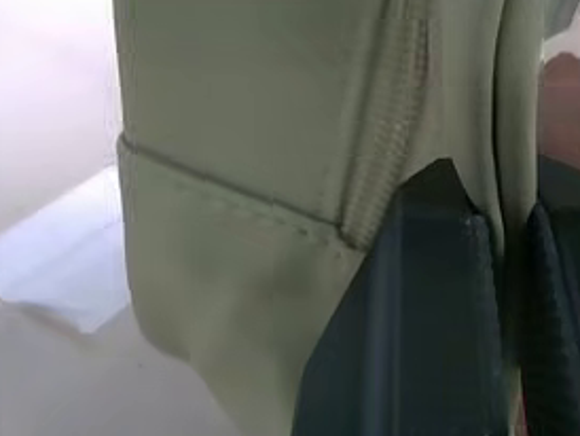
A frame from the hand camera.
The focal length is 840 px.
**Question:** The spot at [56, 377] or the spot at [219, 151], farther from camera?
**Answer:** the spot at [56, 377]

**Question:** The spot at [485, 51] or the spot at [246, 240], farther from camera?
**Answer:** the spot at [246, 240]

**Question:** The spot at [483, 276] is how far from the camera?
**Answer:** 0.070m

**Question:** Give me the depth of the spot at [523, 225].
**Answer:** 0.083m

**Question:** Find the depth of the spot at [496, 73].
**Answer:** 0.081m

